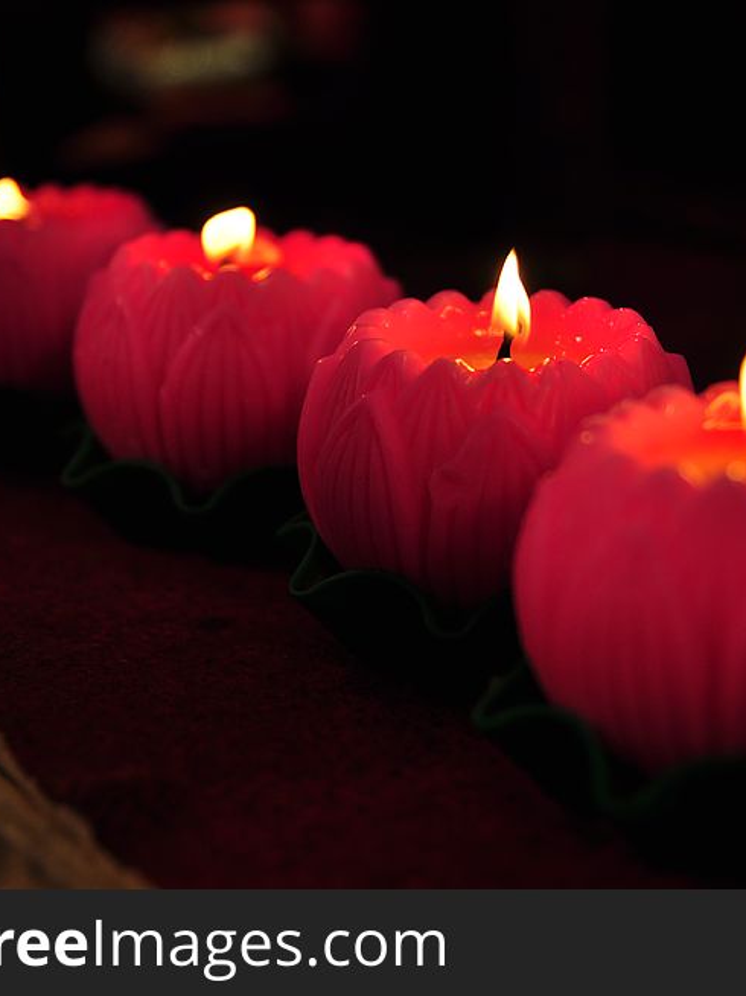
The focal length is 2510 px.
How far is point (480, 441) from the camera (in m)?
0.437
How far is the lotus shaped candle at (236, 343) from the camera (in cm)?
49.5
